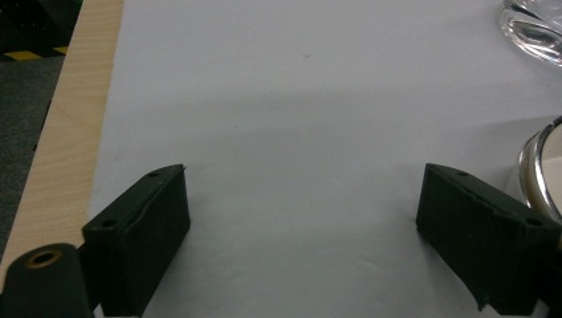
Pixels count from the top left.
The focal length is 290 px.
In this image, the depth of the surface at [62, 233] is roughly 0.12 m.
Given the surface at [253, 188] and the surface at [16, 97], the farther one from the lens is the surface at [16, 97].
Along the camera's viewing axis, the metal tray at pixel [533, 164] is 0.08 m out.
